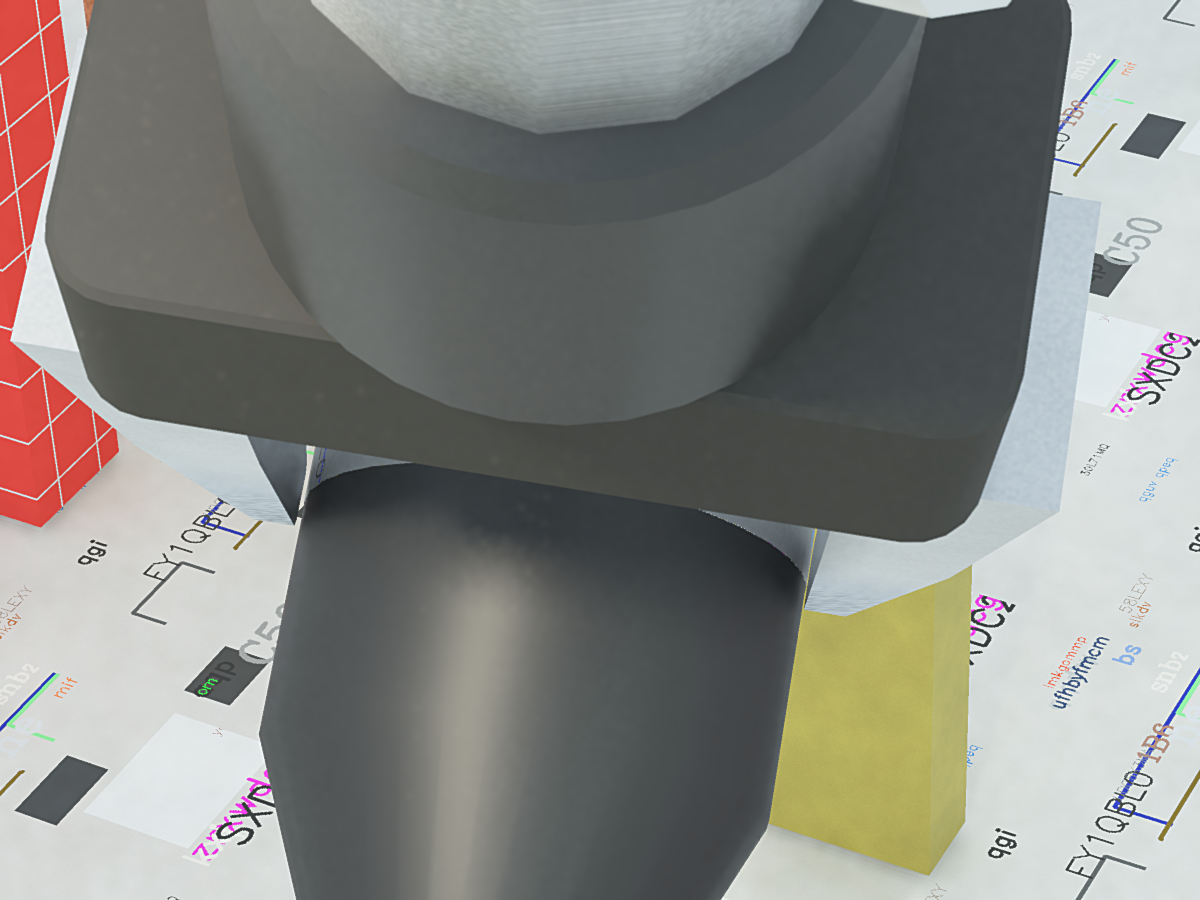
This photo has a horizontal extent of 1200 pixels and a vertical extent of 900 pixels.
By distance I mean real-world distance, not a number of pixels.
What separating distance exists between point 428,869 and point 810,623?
1.309 meters

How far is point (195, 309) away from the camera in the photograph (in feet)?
1.410

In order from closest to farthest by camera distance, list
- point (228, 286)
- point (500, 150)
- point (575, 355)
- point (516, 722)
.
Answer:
point (500, 150)
point (575, 355)
point (228, 286)
point (516, 722)

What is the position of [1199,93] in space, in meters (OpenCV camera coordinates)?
(0.373, -0.222, 2.477)

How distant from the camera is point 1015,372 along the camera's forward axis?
429 mm

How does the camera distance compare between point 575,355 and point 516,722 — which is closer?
point 575,355

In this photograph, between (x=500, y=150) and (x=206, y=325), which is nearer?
(x=500, y=150)

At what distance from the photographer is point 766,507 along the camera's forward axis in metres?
0.460

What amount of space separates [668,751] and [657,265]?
0.602 feet

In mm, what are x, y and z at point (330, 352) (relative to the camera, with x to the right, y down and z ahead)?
(-29, -11, 433)

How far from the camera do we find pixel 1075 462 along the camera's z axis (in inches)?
85.70

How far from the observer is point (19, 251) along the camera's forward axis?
206.5cm

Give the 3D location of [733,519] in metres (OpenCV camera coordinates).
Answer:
(0.019, 0.010, 0.568)

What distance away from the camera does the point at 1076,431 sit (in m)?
2.199

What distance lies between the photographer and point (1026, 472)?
47.4 centimetres

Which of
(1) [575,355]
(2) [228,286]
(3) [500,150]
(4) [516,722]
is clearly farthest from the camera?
(4) [516,722]

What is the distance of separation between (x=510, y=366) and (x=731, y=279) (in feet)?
0.090

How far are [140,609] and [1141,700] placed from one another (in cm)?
52.6

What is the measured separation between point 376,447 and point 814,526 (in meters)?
0.052

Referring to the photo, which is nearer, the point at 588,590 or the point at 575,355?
the point at 575,355

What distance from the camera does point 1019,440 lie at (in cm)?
47.6

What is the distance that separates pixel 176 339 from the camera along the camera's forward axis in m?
0.438

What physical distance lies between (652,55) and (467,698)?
0.209m
